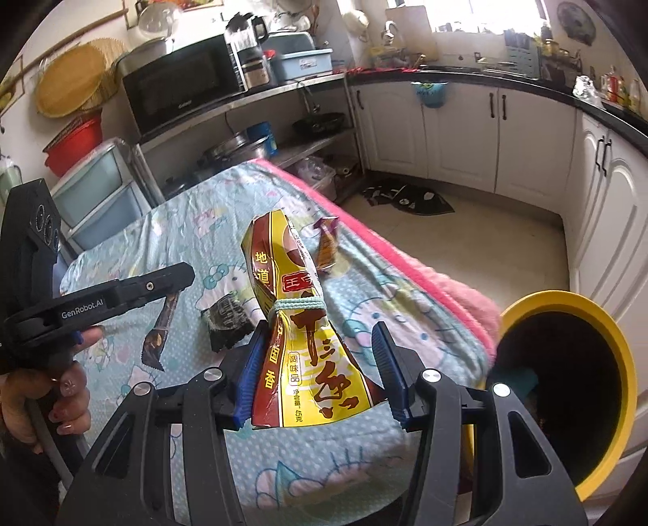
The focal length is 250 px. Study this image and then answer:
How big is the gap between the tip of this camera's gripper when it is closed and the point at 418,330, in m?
0.10

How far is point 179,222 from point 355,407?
53.8 centimetres

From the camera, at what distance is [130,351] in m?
0.24

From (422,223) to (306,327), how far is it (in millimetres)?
1219

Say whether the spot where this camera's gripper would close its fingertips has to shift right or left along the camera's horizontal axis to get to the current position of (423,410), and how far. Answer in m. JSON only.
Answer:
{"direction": "right", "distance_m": 0.031}

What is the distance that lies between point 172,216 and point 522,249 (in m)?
1.35

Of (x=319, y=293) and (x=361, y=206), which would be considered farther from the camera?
(x=361, y=206)

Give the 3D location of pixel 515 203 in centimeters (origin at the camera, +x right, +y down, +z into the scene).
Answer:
(103.9, -33.4, 100.7)

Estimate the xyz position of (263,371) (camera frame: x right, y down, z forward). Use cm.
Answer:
(-2.3, 4.2, 9.1)

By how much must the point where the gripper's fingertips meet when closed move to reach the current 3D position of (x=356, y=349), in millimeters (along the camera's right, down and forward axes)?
(27, 32, 66)

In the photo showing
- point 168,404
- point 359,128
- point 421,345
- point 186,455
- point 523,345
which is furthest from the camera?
point 359,128

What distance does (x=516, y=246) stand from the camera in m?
0.91

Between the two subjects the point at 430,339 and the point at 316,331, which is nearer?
the point at 316,331

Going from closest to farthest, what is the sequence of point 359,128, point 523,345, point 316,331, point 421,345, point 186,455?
point 186,455 → point 316,331 → point 421,345 → point 523,345 → point 359,128

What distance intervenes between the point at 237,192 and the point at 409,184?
1.21 meters

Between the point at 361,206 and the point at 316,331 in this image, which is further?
the point at 361,206

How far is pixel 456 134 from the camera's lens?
100.3cm

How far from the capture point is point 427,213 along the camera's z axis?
4.024 ft

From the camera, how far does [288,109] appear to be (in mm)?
1371

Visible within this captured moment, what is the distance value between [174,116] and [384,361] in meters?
0.92

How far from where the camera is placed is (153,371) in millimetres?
215

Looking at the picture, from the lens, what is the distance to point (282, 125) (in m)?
1.38

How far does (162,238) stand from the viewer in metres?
0.45

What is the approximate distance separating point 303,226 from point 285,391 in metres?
0.28

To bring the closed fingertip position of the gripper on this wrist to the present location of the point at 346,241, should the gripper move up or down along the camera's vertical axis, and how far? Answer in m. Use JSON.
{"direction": "up", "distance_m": 0.065}

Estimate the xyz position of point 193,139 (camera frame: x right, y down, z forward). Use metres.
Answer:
(-0.661, -0.650, 1.039)

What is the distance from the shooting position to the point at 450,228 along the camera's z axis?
1.11m
